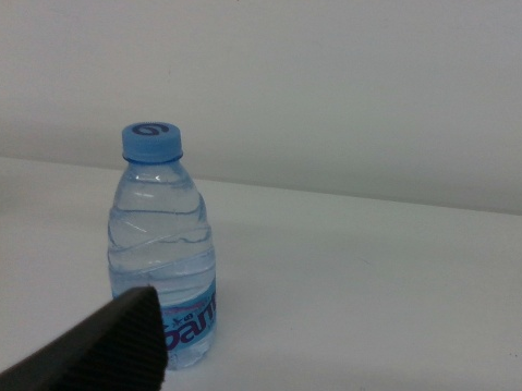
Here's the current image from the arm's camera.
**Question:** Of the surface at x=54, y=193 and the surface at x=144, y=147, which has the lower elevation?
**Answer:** surface at x=54, y=193

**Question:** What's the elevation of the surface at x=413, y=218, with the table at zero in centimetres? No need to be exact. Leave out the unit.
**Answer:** 0

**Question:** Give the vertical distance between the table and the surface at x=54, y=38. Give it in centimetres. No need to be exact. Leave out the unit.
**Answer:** 14

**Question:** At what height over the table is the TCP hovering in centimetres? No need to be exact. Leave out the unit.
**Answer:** 18

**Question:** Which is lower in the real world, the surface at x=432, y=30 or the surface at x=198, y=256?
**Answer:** surface at x=198, y=256

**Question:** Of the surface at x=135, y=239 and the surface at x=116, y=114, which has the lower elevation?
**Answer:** surface at x=116, y=114

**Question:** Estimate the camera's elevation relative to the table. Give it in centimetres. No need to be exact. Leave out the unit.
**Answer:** 26

